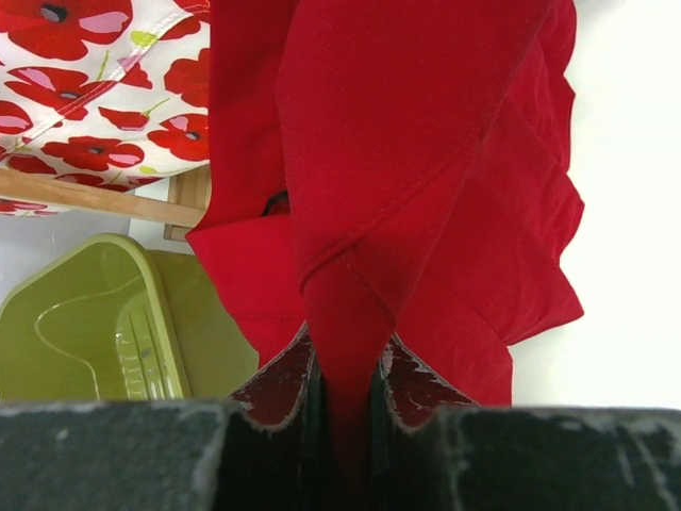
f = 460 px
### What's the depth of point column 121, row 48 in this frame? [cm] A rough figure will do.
23

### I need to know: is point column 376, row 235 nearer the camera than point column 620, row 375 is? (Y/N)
Y

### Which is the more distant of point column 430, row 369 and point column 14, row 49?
point column 14, row 49

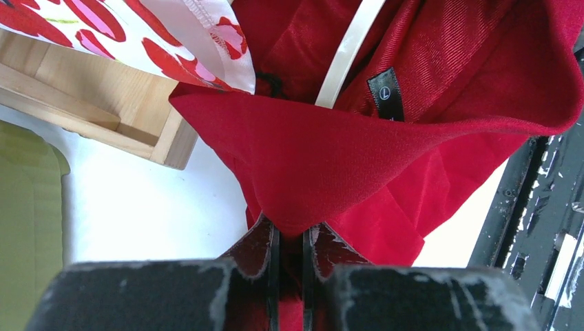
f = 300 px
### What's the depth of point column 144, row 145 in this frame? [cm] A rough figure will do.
29

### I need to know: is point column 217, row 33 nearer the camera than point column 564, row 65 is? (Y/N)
N

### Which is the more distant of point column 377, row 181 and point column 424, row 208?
point column 424, row 208

